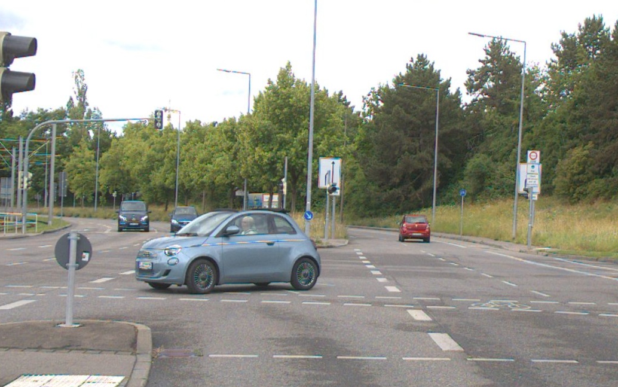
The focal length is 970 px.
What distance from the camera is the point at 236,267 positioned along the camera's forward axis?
17968 mm

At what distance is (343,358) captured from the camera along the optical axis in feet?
32.6

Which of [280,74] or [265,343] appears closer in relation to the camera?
[265,343]

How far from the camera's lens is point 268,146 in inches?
2427

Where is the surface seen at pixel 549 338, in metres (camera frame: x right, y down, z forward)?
(2.96, 1.70, 11.72)

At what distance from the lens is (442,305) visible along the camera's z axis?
16.0m

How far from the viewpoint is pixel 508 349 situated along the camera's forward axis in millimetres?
10736

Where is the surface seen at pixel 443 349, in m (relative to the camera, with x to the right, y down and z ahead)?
(1.52, 1.68, 10.86)

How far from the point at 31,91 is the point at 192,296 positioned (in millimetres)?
9417

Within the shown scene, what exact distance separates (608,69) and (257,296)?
189ft

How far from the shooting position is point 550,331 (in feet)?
41.2

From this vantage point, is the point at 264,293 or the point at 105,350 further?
the point at 264,293

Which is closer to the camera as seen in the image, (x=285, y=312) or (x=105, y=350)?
(x=105, y=350)

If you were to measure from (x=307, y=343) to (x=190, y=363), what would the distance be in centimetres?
175

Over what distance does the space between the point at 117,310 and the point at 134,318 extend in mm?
1001

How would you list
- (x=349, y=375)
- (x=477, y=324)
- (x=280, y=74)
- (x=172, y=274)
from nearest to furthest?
(x=349, y=375), (x=477, y=324), (x=172, y=274), (x=280, y=74)

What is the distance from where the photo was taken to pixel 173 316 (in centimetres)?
1358

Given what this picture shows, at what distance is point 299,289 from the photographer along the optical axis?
18.9 m

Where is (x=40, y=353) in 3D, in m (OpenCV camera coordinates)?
(-2.73, 1.55, 9.98)

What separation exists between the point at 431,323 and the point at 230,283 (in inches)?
225

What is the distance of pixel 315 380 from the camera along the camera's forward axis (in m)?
8.75

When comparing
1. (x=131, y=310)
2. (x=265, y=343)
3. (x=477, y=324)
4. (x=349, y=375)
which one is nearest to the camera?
(x=349, y=375)

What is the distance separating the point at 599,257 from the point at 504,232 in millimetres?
23701
